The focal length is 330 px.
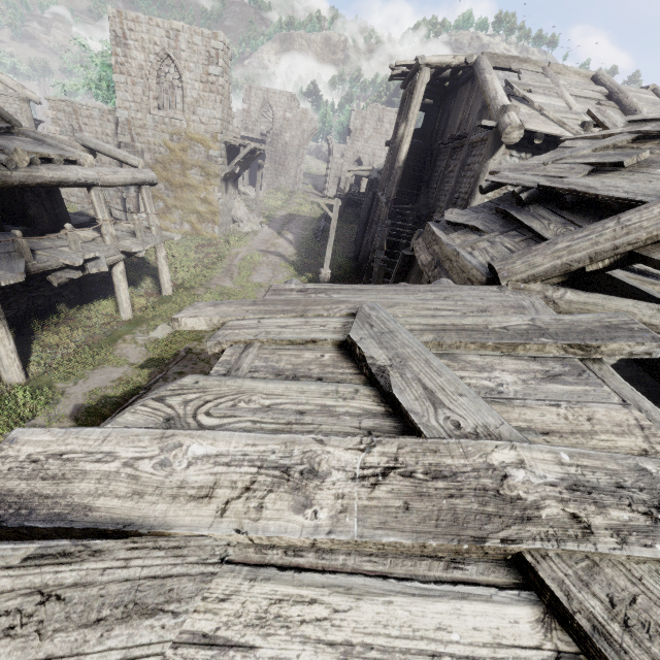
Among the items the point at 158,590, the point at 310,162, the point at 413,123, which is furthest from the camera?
the point at 310,162

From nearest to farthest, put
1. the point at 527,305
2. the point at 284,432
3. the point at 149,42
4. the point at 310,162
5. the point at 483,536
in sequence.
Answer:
the point at 483,536 < the point at 284,432 < the point at 527,305 < the point at 149,42 < the point at 310,162

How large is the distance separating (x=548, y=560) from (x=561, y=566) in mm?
38

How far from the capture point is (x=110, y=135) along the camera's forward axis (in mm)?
21219

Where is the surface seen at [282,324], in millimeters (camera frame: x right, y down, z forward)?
(-414, -49, 2852)

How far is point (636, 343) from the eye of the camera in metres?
2.30

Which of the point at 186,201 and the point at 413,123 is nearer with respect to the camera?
the point at 413,123

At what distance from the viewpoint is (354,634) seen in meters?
1.00

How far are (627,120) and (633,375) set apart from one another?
710 cm

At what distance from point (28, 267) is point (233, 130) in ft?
63.1

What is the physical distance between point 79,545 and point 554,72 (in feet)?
61.2

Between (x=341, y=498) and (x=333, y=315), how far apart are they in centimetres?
191

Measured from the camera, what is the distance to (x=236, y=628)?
1.02 meters

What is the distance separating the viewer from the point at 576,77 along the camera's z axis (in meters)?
13.0

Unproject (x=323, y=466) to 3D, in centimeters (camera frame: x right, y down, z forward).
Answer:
(-3, 59, 143)

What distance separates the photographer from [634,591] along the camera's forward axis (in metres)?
1.03

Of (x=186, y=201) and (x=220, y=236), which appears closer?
(x=186, y=201)

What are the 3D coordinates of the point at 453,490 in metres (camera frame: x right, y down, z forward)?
(0.49, 0.63, 1.30)

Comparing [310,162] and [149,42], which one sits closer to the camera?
[149,42]

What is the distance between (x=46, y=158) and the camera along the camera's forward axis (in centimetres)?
920

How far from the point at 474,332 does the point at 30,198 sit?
46.1 ft

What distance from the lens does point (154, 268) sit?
17750mm

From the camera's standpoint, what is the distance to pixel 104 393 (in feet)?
27.9
